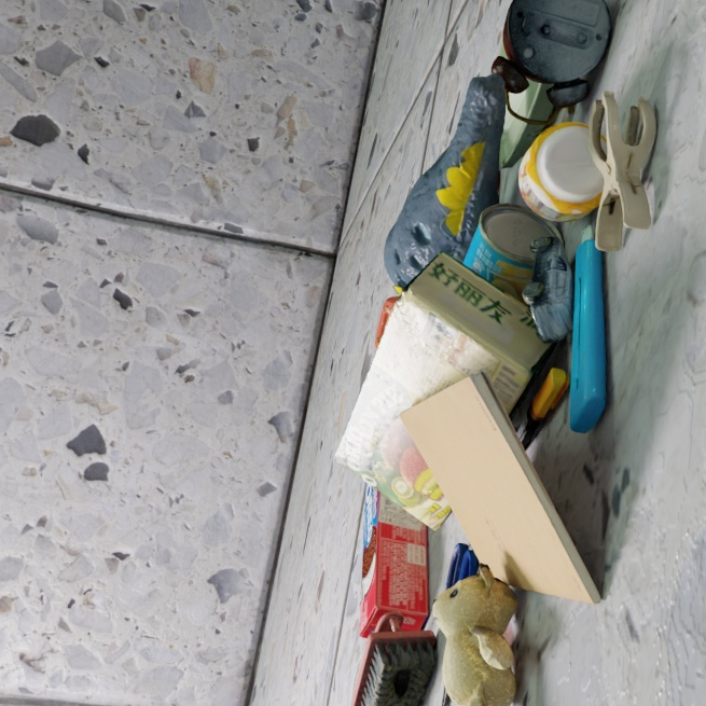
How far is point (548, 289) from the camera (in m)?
0.690
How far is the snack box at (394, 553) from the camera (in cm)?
102.8
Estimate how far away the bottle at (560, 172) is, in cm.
70.8
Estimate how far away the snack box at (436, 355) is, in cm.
79.4
